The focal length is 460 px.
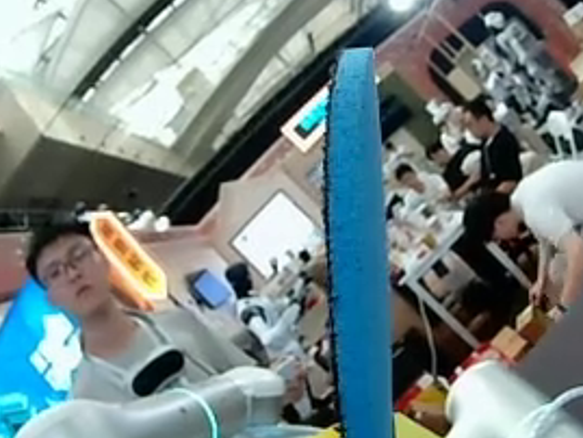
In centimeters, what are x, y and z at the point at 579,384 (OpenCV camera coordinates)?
(46.8, 27.5, 60.8)

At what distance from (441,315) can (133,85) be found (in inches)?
215.28

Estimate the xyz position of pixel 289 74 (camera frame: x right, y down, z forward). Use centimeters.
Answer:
(-9.9, -254.1, 782.1)

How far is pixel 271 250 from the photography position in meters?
7.48

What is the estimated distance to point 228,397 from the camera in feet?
1.95

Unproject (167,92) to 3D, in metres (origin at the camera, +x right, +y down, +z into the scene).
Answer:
(-1.972, -1.963, 6.782)

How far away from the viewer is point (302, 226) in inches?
292.45

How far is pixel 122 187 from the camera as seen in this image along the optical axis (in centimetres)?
685.2

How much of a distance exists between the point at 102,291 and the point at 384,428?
39.75 inches

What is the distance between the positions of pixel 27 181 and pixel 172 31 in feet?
9.19

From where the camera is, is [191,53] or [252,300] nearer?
[252,300]

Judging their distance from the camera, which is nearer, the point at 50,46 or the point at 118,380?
the point at 118,380

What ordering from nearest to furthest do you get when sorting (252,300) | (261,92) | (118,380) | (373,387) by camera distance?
(373,387) < (118,380) < (252,300) < (261,92)

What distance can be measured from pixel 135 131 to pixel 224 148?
5.731 feet

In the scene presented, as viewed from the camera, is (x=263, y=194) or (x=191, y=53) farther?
(x=263, y=194)

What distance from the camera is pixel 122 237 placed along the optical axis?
5266mm

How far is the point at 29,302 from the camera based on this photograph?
4.268 feet

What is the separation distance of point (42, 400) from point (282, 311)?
6.095ft

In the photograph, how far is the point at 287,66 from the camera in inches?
301.93

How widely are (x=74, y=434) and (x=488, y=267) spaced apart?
8.744 ft

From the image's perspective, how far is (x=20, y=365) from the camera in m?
1.32

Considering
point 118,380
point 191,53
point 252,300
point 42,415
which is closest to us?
point 42,415

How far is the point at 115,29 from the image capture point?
533.9cm
